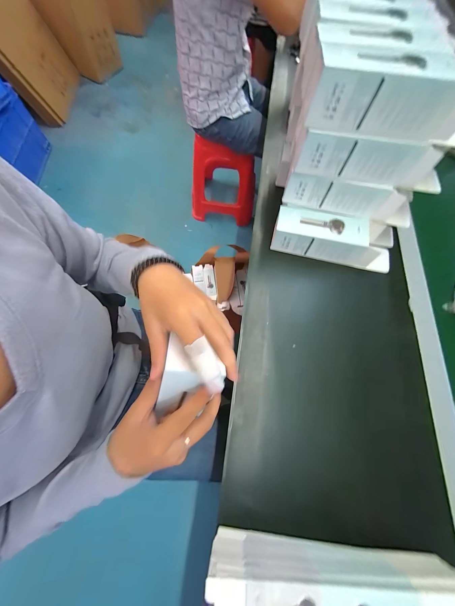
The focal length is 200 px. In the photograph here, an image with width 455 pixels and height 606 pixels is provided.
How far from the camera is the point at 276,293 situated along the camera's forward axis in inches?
20.52

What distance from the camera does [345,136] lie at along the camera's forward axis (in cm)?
27.8

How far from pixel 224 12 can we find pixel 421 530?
132.1 cm

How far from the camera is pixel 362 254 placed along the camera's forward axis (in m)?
0.37

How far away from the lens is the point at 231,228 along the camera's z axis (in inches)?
55.53

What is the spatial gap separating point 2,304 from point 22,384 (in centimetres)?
7.1

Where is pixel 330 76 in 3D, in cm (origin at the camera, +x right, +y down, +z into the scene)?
(11.5, -25.2, 22.8)

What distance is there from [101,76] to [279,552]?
3.02m

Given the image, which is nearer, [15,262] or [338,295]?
[15,262]

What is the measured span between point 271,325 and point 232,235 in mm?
1125

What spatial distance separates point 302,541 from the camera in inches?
10.13

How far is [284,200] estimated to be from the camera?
1.263 ft

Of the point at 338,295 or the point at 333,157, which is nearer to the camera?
the point at 333,157

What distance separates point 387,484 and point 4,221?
0.57 m

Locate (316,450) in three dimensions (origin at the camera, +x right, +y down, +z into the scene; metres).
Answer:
(0.162, 0.268, 0.373)

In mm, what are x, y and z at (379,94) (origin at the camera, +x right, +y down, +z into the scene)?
(176, -241, 237)

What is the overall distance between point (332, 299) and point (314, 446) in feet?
0.96

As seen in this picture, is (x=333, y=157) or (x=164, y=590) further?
(x=164, y=590)

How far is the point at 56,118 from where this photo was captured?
158.6 centimetres

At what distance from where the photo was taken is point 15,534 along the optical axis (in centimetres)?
22.7

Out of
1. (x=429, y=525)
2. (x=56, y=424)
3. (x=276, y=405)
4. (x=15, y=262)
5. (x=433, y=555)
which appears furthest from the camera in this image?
(x=276, y=405)

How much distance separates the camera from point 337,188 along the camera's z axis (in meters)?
0.34

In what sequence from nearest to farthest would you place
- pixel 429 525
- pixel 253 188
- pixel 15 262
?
pixel 15 262 → pixel 429 525 → pixel 253 188
